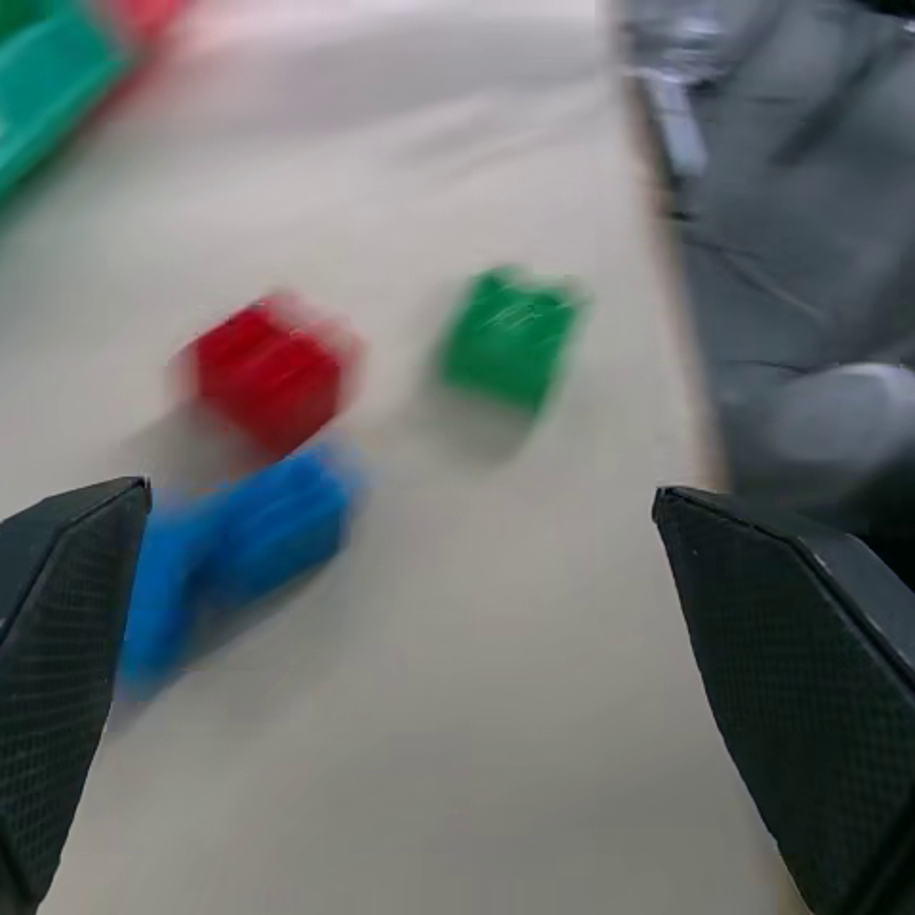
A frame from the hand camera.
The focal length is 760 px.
Q: If the robot picked up the green block at (506, 347), which horizontal direction would it need to carry it to reach the red block at (271, 372)?
A: left
Q: To bring the green block at (506, 347) to the blue block at (284, 519), is the motion to the right or to the left in the image?
A: left
Q: Looking at this image, is the red block at (271, 372) too wide for a gripper whose fingers open to 50 mm? Return a boolean.
A: false
Q: Which direction on screen, down or up, brings the green block at (506, 347) to the blue block at (284, 519)?
A: down
Q: Estimate the width of the green block at (506, 347): is it below 70 mm? Return a boolean.
A: true
